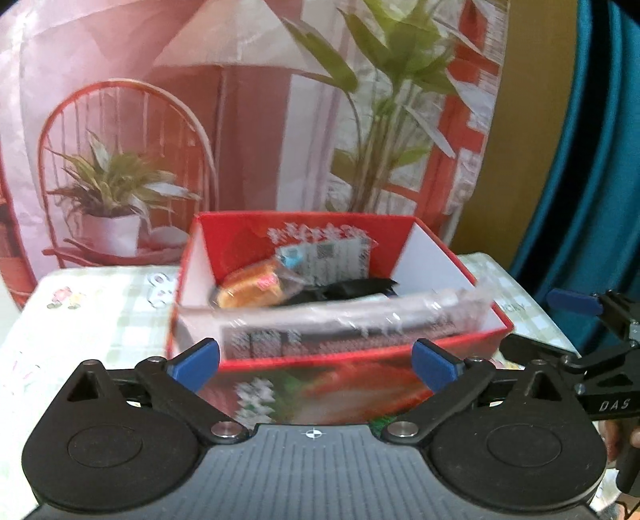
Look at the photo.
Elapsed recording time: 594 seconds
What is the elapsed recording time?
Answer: 594 seconds
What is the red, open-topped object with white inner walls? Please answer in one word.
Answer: Box
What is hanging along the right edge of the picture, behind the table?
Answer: A teal curtain
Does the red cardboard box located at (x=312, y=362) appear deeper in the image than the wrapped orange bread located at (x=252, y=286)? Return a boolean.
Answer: false
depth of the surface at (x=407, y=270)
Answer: 419 mm
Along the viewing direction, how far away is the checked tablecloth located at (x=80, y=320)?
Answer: 332 mm
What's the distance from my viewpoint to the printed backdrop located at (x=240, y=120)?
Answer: 429 mm
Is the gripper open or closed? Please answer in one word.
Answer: Open
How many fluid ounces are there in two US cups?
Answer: There are 16 US fluid ounces in two US cups.
